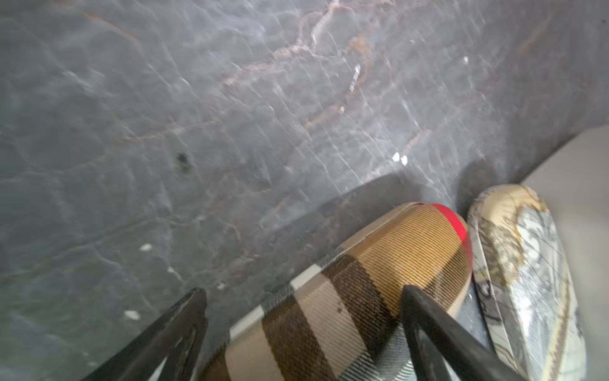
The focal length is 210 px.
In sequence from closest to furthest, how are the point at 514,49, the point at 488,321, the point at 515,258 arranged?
the point at 515,258 → the point at 488,321 → the point at 514,49

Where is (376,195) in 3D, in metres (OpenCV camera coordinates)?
(0.045, 0.008, 0.131)

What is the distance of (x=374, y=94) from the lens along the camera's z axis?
0.436 ft

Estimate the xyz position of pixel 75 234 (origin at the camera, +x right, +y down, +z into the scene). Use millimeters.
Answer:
(-87, 19, 81)

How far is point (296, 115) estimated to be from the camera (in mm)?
114

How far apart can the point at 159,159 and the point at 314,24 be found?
104 mm

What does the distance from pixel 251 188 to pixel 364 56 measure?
0.332ft

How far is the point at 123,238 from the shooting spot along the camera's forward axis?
0.283 feet

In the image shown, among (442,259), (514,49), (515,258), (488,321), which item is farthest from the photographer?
(514,49)

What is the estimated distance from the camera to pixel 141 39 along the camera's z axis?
9.0 cm

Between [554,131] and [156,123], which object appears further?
[554,131]

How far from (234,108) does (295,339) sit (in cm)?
9.5

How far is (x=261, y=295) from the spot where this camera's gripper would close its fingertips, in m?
0.021

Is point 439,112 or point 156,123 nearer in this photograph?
point 156,123

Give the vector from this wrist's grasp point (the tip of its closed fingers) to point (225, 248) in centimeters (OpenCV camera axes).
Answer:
(-3.6, -2.2, 0.3)

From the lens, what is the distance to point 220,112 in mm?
101

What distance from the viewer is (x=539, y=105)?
201 millimetres

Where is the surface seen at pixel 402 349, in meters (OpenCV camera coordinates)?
(0.040, 0.064, 0.087)

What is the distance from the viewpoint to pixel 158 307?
8.9 cm

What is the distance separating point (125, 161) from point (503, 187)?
0.732ft

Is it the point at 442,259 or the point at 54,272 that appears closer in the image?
the point at 54,272

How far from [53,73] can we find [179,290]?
9.3 centimetres

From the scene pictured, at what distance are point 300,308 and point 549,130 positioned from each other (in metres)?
0.285

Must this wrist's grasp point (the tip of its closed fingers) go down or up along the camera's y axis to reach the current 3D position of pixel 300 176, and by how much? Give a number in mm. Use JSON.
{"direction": "up", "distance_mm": 53}

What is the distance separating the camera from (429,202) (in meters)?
0.147

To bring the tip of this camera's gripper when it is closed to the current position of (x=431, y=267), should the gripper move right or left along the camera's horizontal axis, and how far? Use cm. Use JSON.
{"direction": "right", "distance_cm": 5.9}

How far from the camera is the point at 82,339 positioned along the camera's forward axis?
81 millimetres
